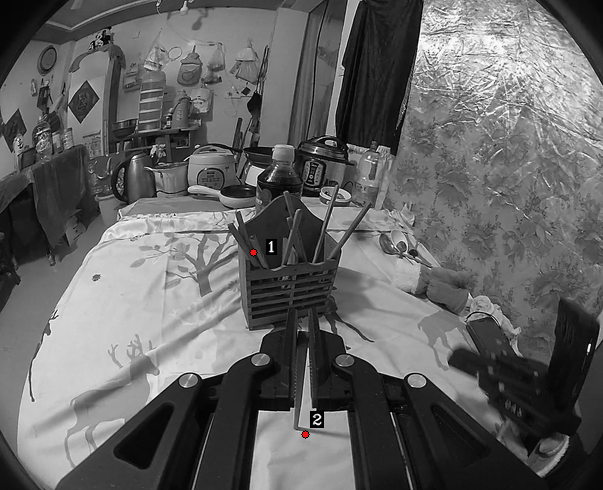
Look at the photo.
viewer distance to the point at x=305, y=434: 0.224 m
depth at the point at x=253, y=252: 0.282 m
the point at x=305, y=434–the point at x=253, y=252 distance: 0.240 m
